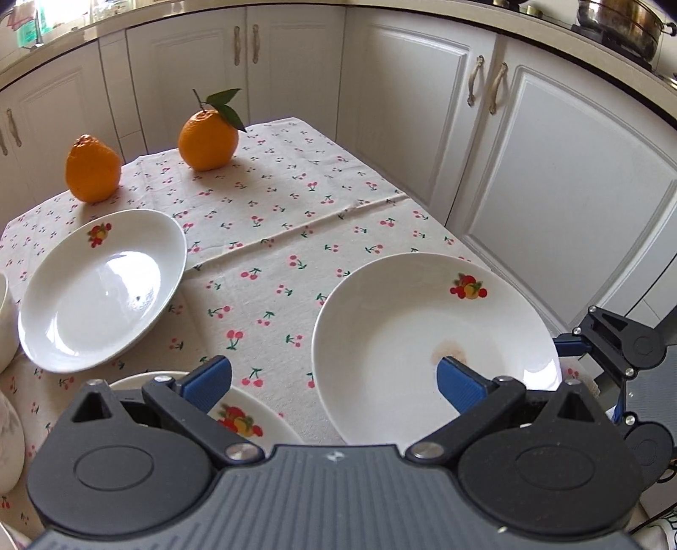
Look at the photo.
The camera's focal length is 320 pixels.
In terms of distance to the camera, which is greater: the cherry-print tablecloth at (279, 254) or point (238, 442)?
the cherry-print tablecloth at (279, 254)
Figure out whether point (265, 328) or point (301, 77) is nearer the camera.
point (265, 328)
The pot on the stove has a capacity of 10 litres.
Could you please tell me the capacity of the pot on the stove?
10 litres
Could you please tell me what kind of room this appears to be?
It appears to be a kitchen, with white cabinets running beneath a countertop.
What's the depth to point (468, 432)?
~2.6 inches
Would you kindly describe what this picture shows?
A robot gripper with blue pads reaches over a table set with white dishes and two orange fruits, with white cabinets behind it.
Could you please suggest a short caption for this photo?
Robot gripper above a kitchen table
